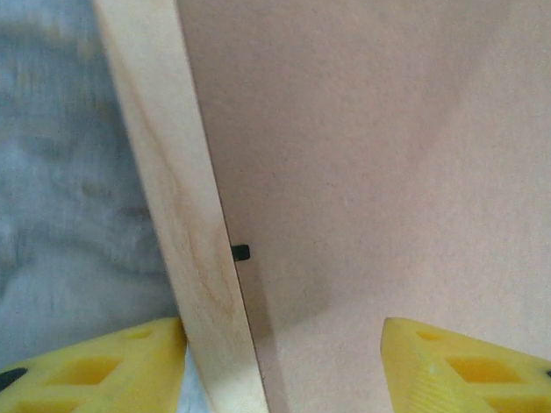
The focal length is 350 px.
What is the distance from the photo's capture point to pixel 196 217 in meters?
0.078

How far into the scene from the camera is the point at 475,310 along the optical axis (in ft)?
0.475

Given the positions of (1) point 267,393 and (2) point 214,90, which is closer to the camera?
(2) point 214,90

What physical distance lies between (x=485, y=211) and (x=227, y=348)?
0.378ft

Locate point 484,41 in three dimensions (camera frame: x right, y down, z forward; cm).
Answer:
(7.7, -6.1, 12.5)

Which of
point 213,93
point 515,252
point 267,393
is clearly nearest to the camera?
point 213,93

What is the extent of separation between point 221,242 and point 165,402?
0.126ft

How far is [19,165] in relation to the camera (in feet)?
0.246

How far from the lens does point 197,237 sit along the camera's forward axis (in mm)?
79

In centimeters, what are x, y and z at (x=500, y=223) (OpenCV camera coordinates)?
(9.5, 0.7, 14.3)

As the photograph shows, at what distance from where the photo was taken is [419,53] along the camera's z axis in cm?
11.4

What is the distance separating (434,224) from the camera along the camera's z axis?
128 millimetres

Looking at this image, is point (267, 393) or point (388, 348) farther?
point (267, 393)

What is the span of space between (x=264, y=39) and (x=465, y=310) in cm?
13.1

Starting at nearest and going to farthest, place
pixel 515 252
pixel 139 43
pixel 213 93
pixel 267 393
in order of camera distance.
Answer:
pixel 139 43 → pixel 213 93 → pixel 267 393 → pixel 515 252

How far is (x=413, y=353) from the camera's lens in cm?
7.2

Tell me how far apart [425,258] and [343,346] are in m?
0.045

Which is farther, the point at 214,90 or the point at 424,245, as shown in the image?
the point at 424,245

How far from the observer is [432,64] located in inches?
4.61

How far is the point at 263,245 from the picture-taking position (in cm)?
10.2

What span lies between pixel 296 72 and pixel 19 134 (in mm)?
70

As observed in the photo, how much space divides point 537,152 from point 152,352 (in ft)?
0.548

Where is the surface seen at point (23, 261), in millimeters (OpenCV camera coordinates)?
(-57, 12, 77)
